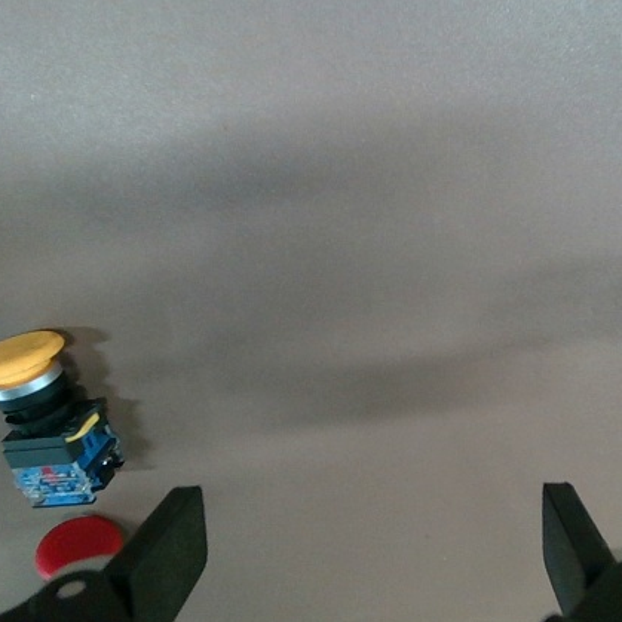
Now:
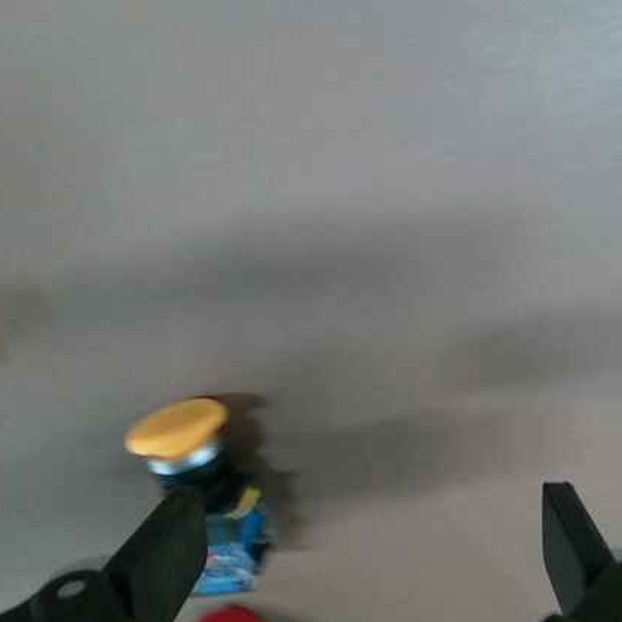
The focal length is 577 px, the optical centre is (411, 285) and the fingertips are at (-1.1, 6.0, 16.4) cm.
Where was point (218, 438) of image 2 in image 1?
[56, 368]
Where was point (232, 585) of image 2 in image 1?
[73, 498]
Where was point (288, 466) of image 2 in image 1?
[135, 395]
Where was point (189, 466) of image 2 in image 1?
[24, 393]
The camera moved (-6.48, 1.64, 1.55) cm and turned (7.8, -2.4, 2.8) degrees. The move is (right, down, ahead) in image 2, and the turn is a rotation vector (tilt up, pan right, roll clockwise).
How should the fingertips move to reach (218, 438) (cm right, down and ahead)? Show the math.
In image 1: (56, 368)
Lens distortion: small
Without the rotation = (56, 368) rotated by (-7.8, 2.4, -2.8) degrees = (85, 464)
Shift in x = 85 - 218 = -133 px
Pixels from centre = 85 - 411 = -326 px
Depth = (focal length * move right - pixels from centre * move ahead) / shift = (577 * (-6.48) - (-326) * 1.55) / (-133) = (-3738.96 - (-505.3)) / (-133) = -3233.66 / (-133) = 24.3 cm
Right of the camera = (x - centre x) * depth / focal length = (218 - 411) * 24.3 / 577 = -8.1 cm
Down from the camera = (y - centre y) * depth / focal length = (438 - 285) * 24.3 / 577 = 6.4 cm
From the fingertips = (right, down, depth) - fingertips = (-8.1, 6.4, 24.3) - (-1.1, 6.0, 16.4) = (-7.0, 0.4, 7.9) cm
Between the fingers? no
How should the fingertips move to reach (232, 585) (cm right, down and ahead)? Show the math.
In image 1: (73, 498)
Lens distortion: small
Without the rotation = (73, 498) rotated by (-7.8, 2.4, -2.8) degrees = (98, 603)
Shift in x = 98 - 232 = -134 px
Pixels from centre = 98 - 411 = -313 px
Depth = (focal length * move right - pixels from centre * move ahead) / shift = (577 * (-6.48) - (-313) * 1.55) / (-134) = (-3738.96 - (-485.15)) / (-134) = -3253.81 / (-134) = 24.3 cm
Right of the camera ~ -7.6 cm
Down from the camera ~ 12.8 cm
From the fingertips = (right, down, depth) - fingertips = (-7.6, 12.8, 24.3) - (-1.1, 6.0, 16.4) = (-6.5, 6.8, 7.9) cm
Between the fingers? no
